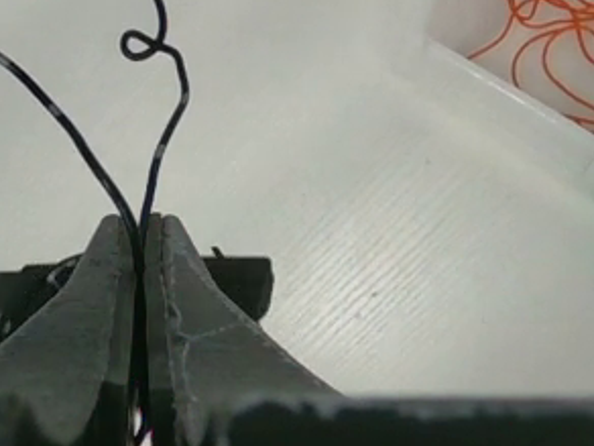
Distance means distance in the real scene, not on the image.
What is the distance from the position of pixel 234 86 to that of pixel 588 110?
18.7cm

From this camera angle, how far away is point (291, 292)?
0.479 metres

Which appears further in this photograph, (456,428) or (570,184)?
(570,184)

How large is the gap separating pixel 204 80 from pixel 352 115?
0.093 m

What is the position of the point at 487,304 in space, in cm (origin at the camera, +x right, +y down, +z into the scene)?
(8.9, 3.8, 45.0)

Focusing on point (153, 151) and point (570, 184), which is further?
point (153, 151)

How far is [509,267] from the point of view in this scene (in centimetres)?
45.1

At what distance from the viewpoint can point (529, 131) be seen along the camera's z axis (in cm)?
42.2

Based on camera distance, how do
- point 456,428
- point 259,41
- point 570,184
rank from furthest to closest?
point 259,41 > point 570,184 > point 456,428

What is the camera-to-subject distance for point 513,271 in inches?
17.68

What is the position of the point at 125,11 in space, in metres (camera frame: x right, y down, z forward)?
(-0.110, -0.135, 0.544)

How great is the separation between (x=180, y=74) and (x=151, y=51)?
0.085ft

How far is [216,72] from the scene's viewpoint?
51.6 cm

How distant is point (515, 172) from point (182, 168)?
18.2 cm

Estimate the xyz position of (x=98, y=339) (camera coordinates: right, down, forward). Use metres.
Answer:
(-0.021, 0.012, 0.090)

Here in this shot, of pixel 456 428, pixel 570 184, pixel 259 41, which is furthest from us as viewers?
pixel 259 41

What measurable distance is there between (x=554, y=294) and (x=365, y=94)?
139 mm

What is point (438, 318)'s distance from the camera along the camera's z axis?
1.495 feet

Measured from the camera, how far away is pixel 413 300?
46.1cm

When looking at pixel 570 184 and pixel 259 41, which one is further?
pixel 259 41

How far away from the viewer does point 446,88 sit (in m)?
0.442

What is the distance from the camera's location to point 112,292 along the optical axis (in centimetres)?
10.4

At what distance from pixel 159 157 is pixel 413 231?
0.151 metres
